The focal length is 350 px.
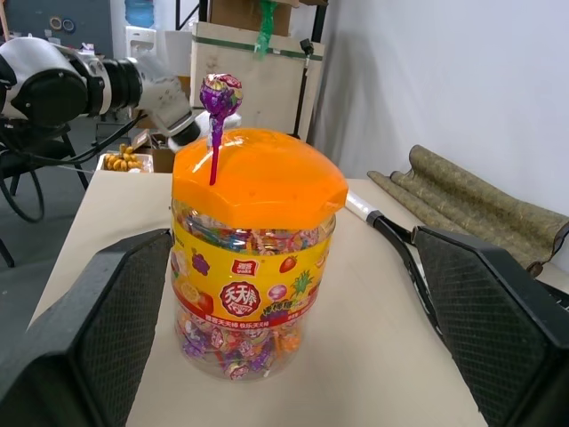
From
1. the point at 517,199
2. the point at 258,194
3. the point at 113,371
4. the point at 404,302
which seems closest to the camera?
the point at 113,371

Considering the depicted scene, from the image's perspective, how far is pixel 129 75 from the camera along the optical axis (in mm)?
384

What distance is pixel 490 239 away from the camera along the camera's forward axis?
62.9 cm

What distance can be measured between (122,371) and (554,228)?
0.705 m

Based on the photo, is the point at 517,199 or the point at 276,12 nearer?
the point at 517,199

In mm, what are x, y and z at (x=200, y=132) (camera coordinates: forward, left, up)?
(490, 108, 113)

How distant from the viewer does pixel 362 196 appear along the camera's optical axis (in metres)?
0.761

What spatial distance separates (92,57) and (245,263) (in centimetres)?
27.5

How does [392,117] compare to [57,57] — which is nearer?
[57,57]

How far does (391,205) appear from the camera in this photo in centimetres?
73.8

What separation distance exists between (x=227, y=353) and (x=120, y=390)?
0.252m

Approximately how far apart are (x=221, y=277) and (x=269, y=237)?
0.158 ft

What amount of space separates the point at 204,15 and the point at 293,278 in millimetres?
1192

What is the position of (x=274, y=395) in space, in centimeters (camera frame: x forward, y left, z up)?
(32.4, 0.3, -17.0)

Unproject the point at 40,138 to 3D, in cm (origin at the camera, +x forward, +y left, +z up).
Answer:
(34.7, 23.8, 7.5)

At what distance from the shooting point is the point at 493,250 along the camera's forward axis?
74mm

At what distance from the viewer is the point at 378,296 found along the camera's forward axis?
1.533ft

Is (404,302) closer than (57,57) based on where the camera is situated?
No

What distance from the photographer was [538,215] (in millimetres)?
602

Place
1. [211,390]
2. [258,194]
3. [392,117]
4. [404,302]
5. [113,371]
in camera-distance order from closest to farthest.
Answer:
1. [113,371]
2. [258,194]
3. [211,390]
4. [404,302]
5. [392,117]

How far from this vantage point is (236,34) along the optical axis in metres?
1.067

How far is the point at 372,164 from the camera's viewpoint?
3.745 ft

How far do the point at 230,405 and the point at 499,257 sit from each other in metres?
0.301
